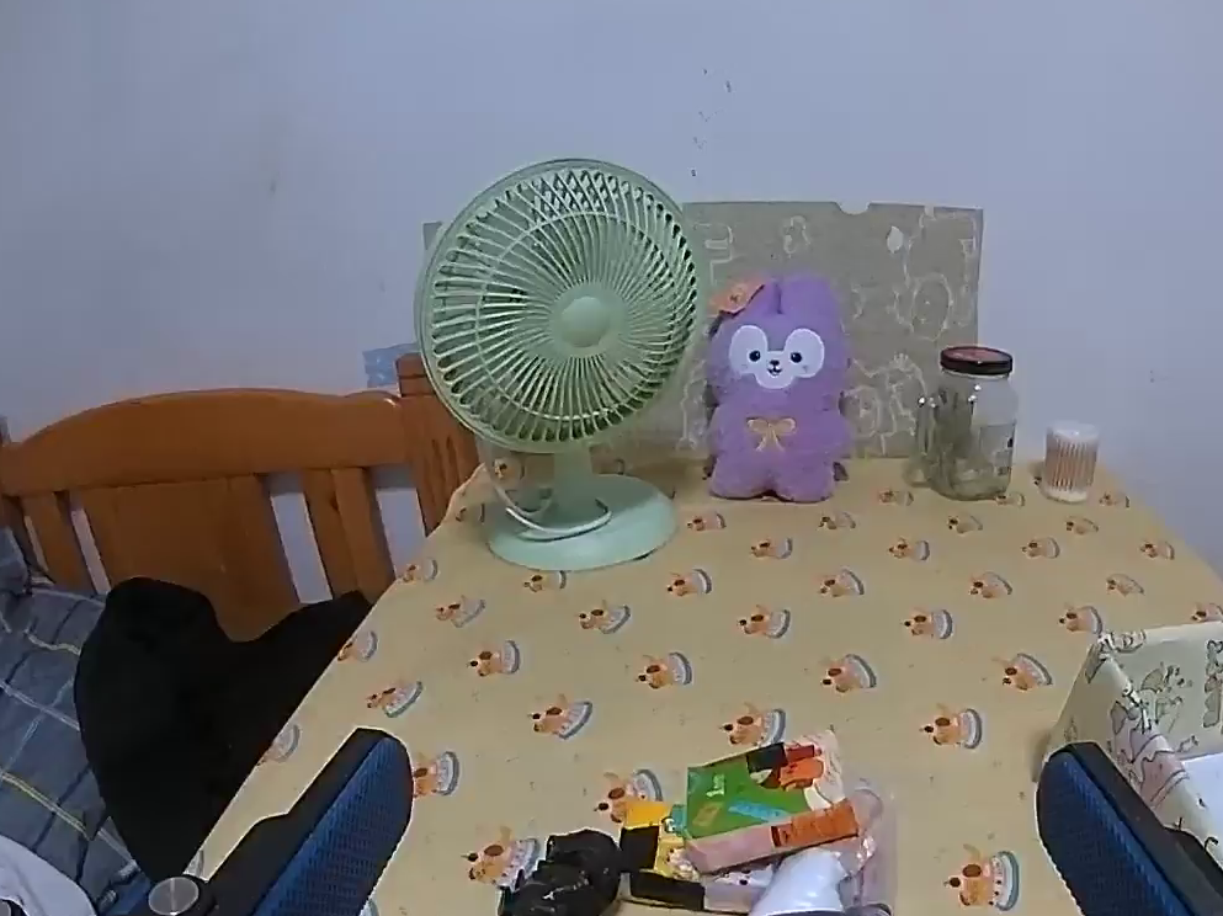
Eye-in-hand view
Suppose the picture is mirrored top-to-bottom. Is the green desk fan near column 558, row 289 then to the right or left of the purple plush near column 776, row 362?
left
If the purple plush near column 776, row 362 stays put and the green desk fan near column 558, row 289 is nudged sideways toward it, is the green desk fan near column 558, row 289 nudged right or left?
right
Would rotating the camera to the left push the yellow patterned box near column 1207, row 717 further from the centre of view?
yes
